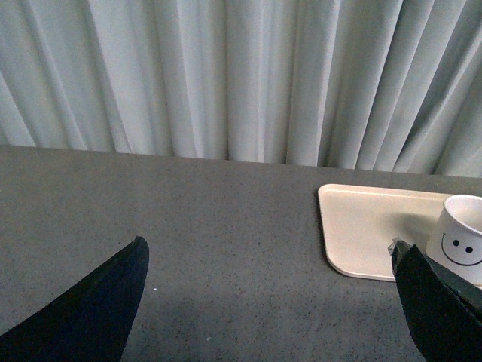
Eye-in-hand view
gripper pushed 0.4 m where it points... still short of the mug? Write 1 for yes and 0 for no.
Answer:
0
